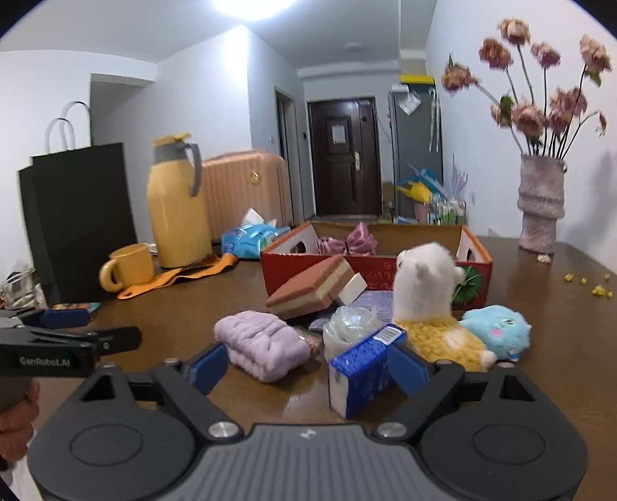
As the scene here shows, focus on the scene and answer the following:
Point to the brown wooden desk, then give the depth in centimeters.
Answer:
(184,316), 40.6 centimeters

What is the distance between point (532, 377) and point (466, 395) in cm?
22.9

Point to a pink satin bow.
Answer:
(349,243)

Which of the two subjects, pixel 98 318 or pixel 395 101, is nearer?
pixel 98 318

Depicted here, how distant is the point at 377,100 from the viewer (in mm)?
4048

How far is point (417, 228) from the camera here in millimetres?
542

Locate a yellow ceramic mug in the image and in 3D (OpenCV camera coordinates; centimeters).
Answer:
(127, 267), at (-37.9, -2.2, 50.9)

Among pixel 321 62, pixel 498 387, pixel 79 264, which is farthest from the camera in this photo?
pixel 321 62

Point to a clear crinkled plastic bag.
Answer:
(347, 326)

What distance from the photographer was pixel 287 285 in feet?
1.222

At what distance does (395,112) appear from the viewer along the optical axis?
265.7 centimetres

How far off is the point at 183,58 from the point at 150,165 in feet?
4.837

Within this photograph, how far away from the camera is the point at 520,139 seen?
90.9 centimetres

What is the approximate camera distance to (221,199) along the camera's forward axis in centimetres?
72.2

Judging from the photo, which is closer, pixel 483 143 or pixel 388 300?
pixel 388 300

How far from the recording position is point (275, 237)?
0.614 meters

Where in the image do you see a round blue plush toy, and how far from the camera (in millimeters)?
[498, 332], 243 millimeters

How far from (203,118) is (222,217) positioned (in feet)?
9.010

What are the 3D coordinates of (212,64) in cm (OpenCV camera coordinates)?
(-110.8, -242.0, 245.1)

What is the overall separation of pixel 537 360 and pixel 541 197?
1.576ft

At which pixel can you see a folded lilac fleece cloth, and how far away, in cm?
(265, 343), 26.6 cm

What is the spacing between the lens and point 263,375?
0.254m

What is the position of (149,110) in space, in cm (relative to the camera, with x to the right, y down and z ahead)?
(-208.5, -218.0, 281.5)
